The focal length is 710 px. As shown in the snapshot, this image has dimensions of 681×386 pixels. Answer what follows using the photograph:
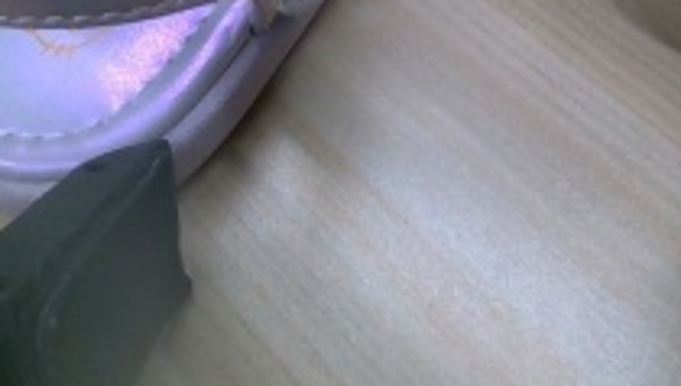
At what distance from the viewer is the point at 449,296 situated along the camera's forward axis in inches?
3.98

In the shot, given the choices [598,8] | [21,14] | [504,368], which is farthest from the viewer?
[598,8]

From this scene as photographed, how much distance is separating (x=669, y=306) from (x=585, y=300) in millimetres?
12

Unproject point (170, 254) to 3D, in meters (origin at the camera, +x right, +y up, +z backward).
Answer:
(-0.021, -0.008, -0.092)

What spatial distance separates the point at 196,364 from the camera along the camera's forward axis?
0.101m

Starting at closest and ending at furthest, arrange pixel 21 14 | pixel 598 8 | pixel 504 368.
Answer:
pixel 21 14 < pixel 504 368 < pixel 598 8

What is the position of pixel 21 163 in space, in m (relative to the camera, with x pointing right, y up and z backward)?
(-0.044, 0.004, -0.101)

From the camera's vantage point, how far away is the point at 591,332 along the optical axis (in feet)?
0.317

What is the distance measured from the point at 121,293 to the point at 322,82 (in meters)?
0.054

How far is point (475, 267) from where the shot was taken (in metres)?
0.102

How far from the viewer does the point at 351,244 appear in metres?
0.105

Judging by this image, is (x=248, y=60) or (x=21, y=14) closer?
(x=21, y=14)

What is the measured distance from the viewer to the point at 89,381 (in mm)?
71

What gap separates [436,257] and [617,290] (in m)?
0.026

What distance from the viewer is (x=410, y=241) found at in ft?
0.344

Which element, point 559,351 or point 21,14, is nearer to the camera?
point 21,14

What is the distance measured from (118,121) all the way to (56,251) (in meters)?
0.039

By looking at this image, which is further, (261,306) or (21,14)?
(261,306)

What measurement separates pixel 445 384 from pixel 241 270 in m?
0.033

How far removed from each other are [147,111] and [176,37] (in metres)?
0.013

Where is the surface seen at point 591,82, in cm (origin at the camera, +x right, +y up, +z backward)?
(4.2, 1.8, -11.2)

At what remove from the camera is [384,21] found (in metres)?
0.121

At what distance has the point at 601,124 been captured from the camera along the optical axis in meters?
0.109
